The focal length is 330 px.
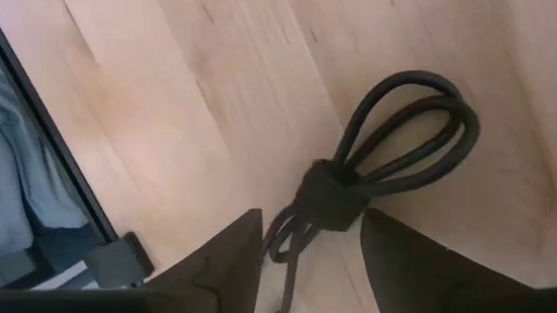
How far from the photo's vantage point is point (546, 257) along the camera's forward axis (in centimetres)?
8.6

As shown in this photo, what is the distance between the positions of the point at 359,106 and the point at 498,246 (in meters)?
0.056

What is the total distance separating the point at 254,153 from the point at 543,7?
90 mm

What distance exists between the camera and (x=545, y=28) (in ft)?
0.236

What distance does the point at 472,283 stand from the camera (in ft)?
0.196

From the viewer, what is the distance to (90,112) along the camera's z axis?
16.2 cm

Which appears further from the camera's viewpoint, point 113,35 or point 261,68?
point 113,35

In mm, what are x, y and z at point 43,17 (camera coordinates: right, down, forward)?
(-109, -64, 155)

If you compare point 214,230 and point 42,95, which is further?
point 42,95

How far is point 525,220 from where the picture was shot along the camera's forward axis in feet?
0.281

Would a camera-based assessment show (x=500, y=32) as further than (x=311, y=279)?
No

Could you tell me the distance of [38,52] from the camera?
16.6cm

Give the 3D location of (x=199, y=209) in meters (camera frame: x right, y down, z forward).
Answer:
(-0.035, 0.024, 0.147)

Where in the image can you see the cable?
[389, 154]

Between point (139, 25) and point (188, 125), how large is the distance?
4.2cm

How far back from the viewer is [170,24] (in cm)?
12.1

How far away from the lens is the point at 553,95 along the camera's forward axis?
75mm
